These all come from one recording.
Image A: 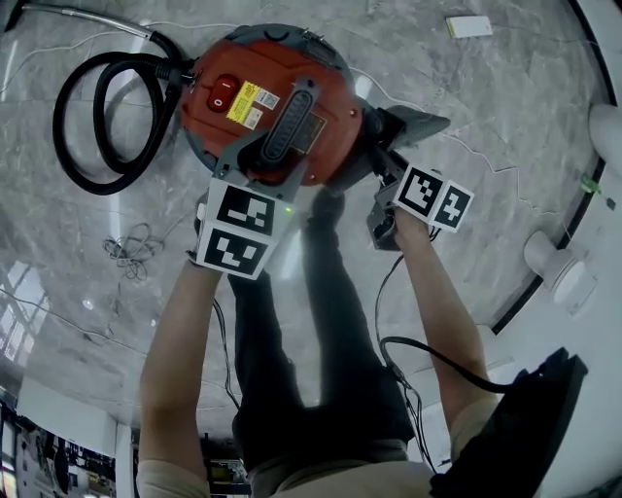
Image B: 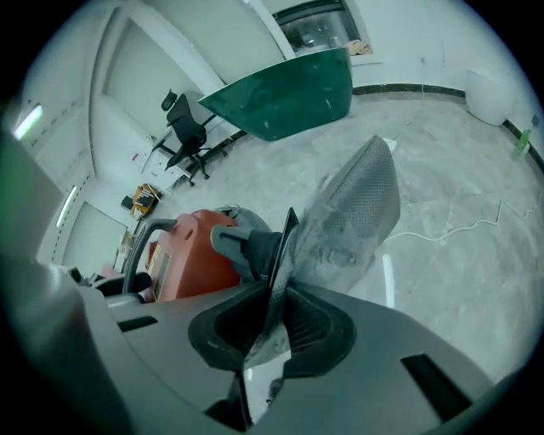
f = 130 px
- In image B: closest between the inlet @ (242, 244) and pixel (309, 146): The inlet @ (242, 244).
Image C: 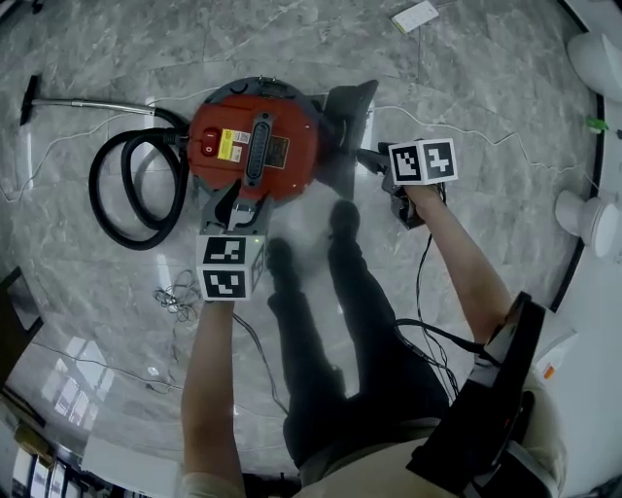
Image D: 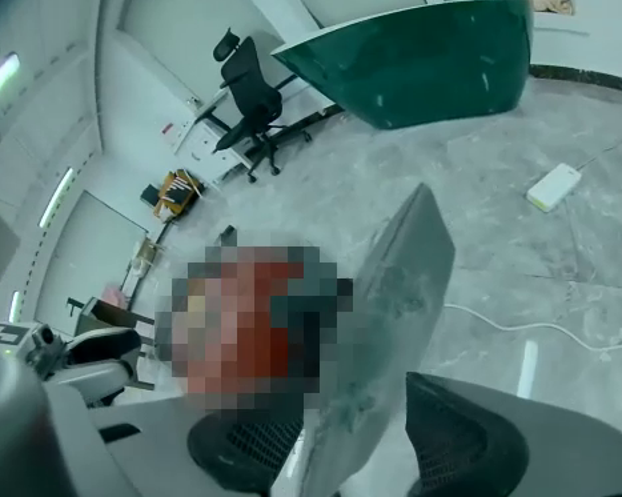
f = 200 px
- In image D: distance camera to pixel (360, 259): 26.3 in.
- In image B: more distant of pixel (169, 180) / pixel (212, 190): Pixel (169, 180).
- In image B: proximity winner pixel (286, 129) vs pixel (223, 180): Pixel (286, 129).
